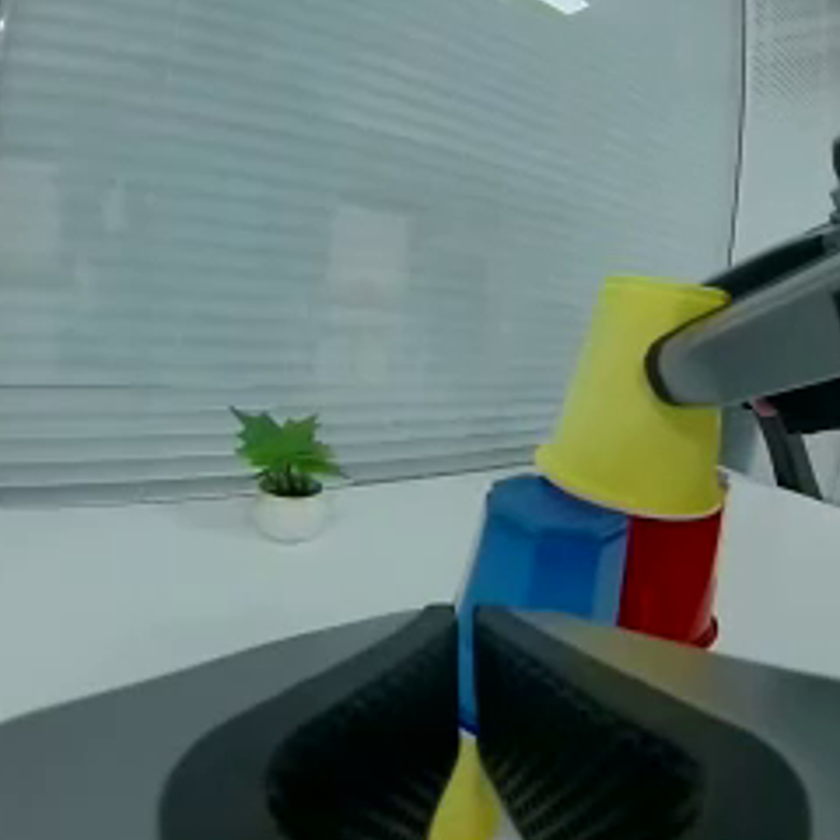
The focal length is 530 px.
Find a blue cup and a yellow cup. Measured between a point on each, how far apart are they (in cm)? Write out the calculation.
Blue cup: pixel (547, 551), depth ≈ 14.8 cm
Yellow cup: pixel (628, 449), depth ≈ 16.4 cm
Difference across the image ≈ 3.9 cm
Depth difference = 16.4 - 14.8 = 1.6 cm
Distance = sqrt(difference across the image^2 + depth difference^2) = sqrt(3.9^2 + 1.6^2) = 4.2 cm
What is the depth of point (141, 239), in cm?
41.0
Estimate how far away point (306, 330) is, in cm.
51.1
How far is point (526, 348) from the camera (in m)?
0.677
